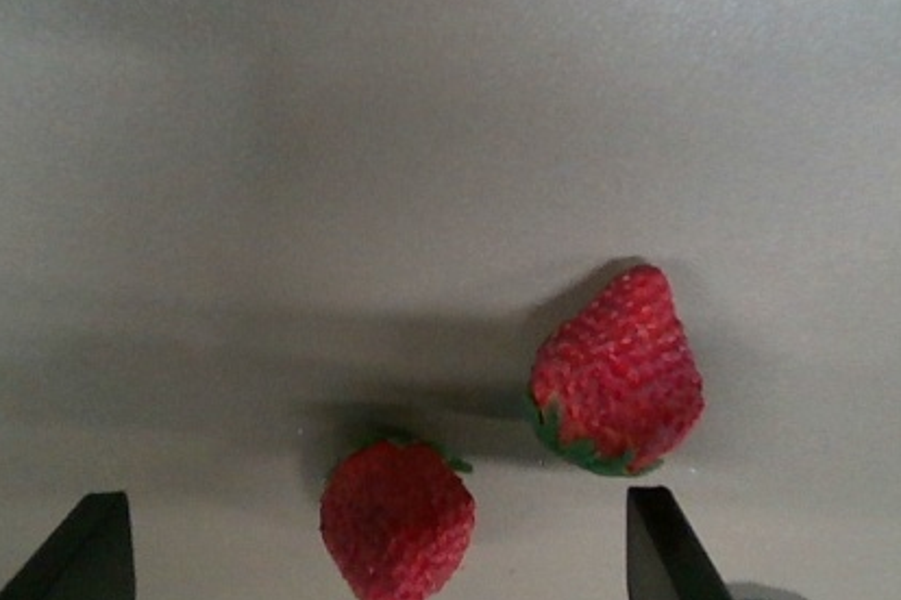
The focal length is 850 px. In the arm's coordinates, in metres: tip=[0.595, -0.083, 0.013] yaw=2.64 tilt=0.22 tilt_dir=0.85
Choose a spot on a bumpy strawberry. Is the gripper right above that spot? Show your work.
Bumpy strawberry: pixel (616, 381)
Spot straight below the gripper: (380, 505)
Offset right in the picture ≈ 0.043 m
Offset up in the picture ≈ 0.032 m
Picture right, in the arm's axes = (cos(yaw), sin(yaw)) = (cos(2.64), sin(2.64)) = (-0.877, 0.481)
Picture up, in the arm's axes = (-sin(yaw), cos(yaw)) = (-0.481, -0.877)
Move = offset right × picture right + offset up × picture up = 0.043 × (-0.877, 0.481) + 0.032 × (-0.481, -0.877) = (-0.053, -0.007) m
Target = tip + move = (0.595, -0.083) + (-0.053, -0.007) = (0.542, -0.090) m
Distance to move = √((-0.053)² + (-0.007)²) = 0.053 m
Lined up (within 0.02 m)? 0.053 ≥ 0.02, so no
